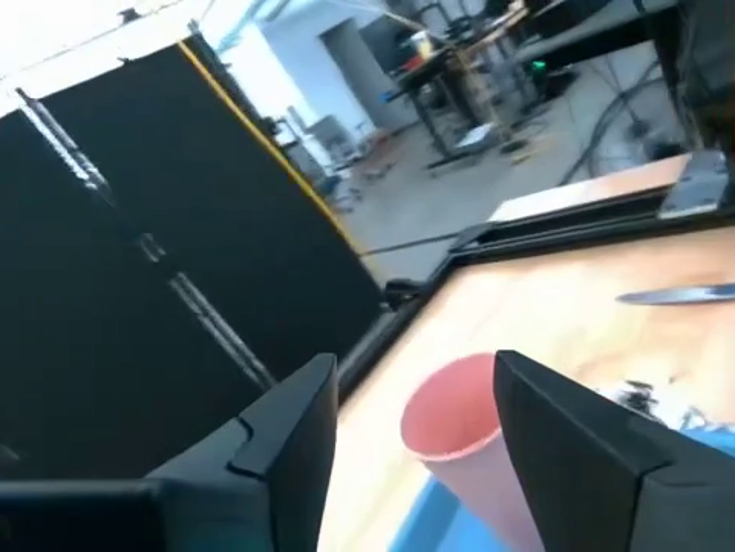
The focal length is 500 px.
The camera is separated from the cup located at [461, 430] by 0.29 m.
Measured from the camera, the closer of the knife located at [729, 287] and the point at [100, 216] is the knife located at [729, 287].
From where the picture was taken, the point at [158, 249] is about 2.05 m away.
